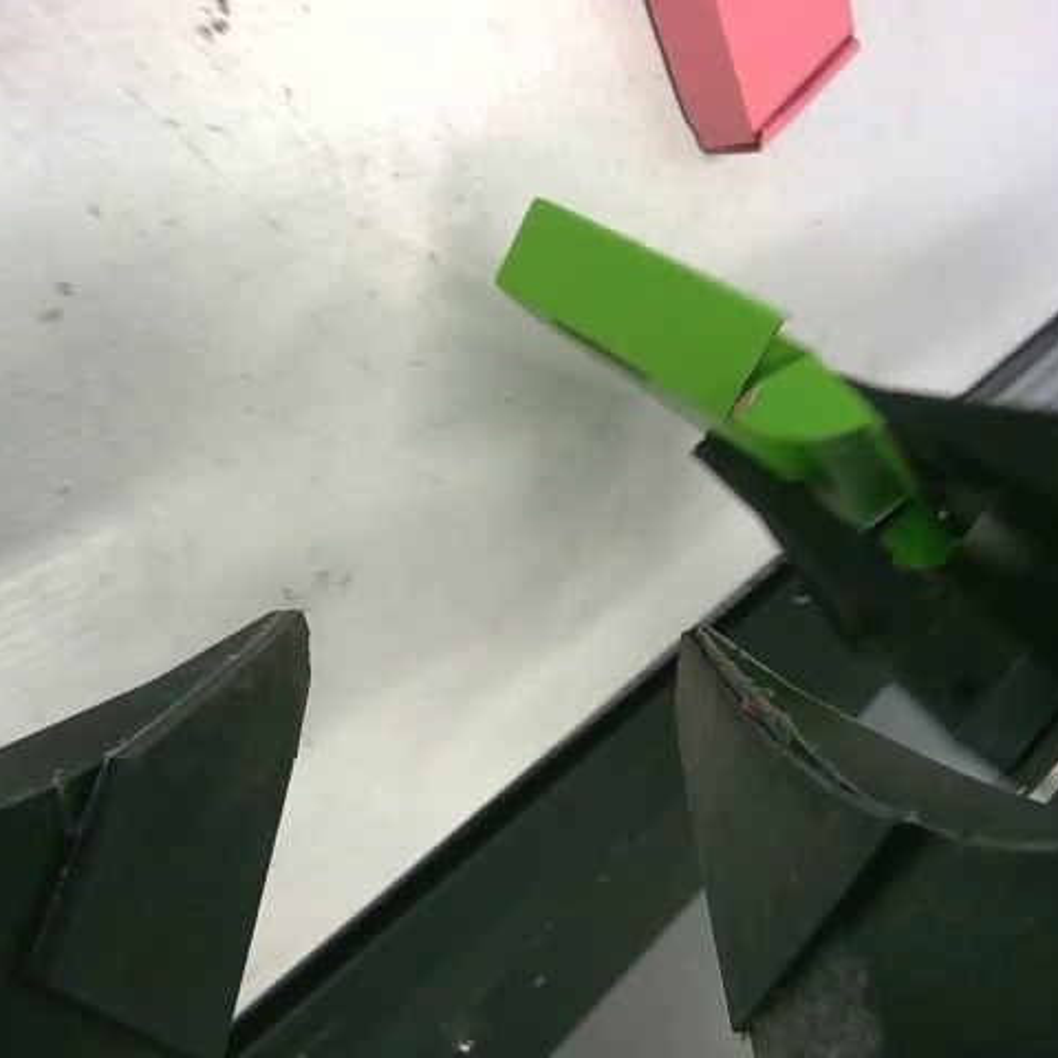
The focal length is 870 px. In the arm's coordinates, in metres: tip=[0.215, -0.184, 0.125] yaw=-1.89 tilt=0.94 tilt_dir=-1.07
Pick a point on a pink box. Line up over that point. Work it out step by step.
Pink box: at (750, 60)
Spot straight below the gripper: (210, 521)
Gap right in the image ~ 0.193 m
Gap up in the image ~ 0.141 m
Image right, in the arm's axes = (cos(yaw), sin(yaw)) = (cos(-1.89), sin(-1.89)) = (-0.314, -0.949)
Image up, in the arm's axes = (-sin(yaw), cos(yaw)) = (0.949, -0.314)
Move = gap right * image right + gap up * image up = 0.193 * (-0.314, -0.949) + 0.141 * (0.949, -0.314) = (0.073, -0.227) m
Goal = tip + move = (0.215, -0.184) + (0.073, -0.227) = (0.288, -0.411) m
Length of the move = sqrt(0.073**2 + (-0.227)**2) = 0.238 m
Lined up already (within 0.02 m)? 0.238 >= 0.02, so no
